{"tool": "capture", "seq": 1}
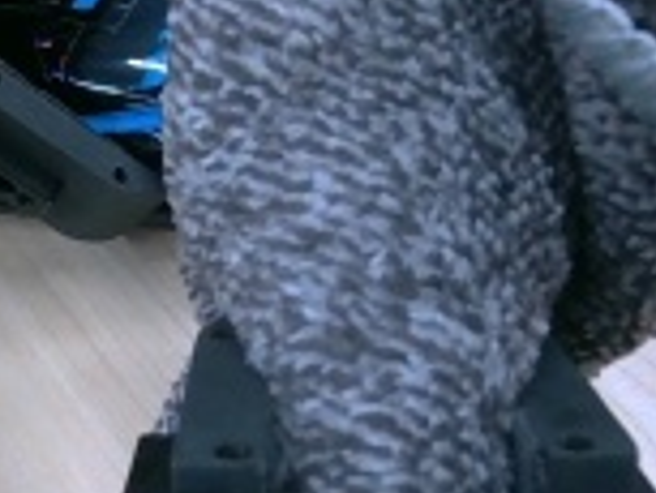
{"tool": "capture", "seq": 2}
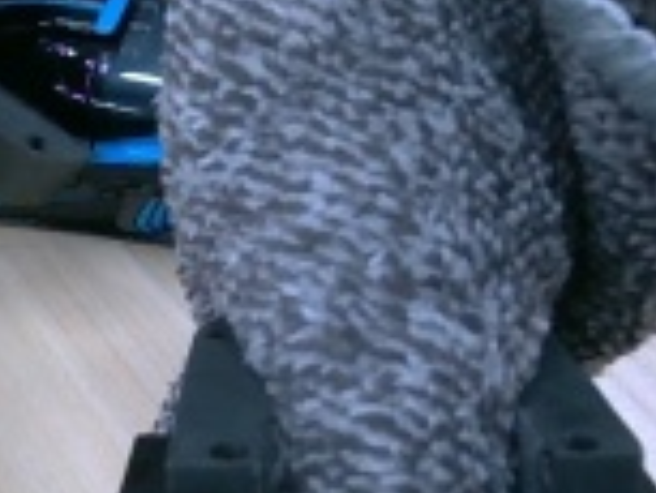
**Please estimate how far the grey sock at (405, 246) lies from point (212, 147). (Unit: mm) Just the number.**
21

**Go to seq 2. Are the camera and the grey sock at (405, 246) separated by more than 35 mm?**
yes

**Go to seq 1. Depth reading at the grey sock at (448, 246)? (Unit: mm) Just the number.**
84

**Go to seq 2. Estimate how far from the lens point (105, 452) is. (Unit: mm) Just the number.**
170

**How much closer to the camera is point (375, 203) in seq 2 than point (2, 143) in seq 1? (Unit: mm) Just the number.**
77

